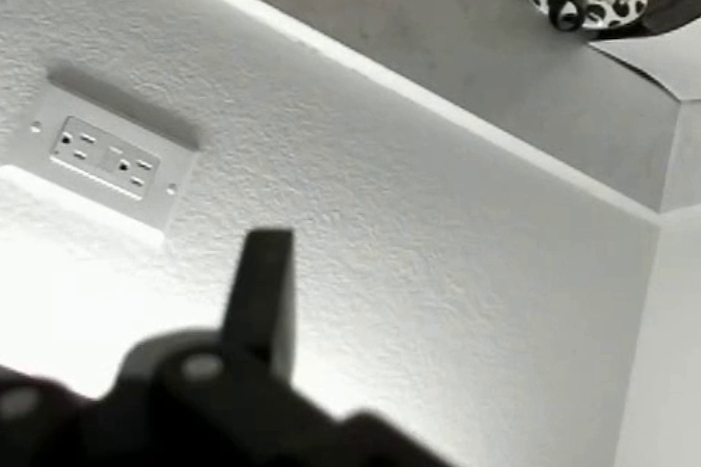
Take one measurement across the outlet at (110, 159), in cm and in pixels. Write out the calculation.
Actual span ≈ 6.8 cm
Edge pixels: (60, 136), (154, 180)
Apparent span = sqrt((154 - 60)^2 + (180 - 136)^2) = 104 px
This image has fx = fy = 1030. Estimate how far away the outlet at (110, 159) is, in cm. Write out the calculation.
Distance from the camera = focal length * actual span / apparent span = 1030 * 6.8 / 104 = 67.3 cm
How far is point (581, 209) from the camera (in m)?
0.860
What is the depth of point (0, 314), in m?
0.639
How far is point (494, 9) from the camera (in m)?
0.851
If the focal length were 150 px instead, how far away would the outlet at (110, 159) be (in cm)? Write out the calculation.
Distance from the camera = focal length * actual span / apparent span = 150 * 6.8 / 104 = 9.8 cm
